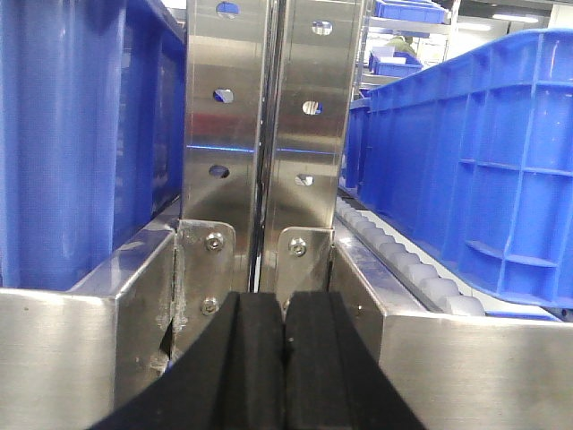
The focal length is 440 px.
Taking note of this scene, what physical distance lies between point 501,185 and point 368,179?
314mm

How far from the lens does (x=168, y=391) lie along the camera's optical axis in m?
0.071

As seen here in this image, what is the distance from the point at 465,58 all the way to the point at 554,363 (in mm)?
207

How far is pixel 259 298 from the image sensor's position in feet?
0.340

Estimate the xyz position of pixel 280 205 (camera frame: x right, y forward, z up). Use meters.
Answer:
(0.003, 0.292, -0.008)

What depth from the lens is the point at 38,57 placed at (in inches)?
7.65

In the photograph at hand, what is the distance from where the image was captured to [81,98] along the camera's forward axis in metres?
0.221

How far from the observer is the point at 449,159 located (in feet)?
1.077

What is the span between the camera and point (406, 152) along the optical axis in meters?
0.434

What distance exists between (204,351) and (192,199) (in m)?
0.190

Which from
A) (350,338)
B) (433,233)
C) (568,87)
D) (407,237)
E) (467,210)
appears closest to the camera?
(350,338)

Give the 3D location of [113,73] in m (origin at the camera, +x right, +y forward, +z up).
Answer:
(-0.091, 0.250, 0.067)

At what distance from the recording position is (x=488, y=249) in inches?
10.74

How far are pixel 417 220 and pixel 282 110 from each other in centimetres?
17.7

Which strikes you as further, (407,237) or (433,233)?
(407,237)

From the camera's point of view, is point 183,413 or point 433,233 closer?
point 183,413

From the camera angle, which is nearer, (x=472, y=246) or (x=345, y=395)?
(x=345, y=395)

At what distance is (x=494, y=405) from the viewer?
0.198 metres

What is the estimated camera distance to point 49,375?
18.2cm

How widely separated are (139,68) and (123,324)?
191 mm

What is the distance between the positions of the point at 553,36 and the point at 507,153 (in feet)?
0.226

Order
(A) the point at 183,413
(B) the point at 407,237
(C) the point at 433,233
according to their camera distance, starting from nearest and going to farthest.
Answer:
(A) the point at 183,413, (C) the point at 433,233, (B) the point at 407,237

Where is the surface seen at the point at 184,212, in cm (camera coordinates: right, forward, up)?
(-5.7, 27.5, -1.2)
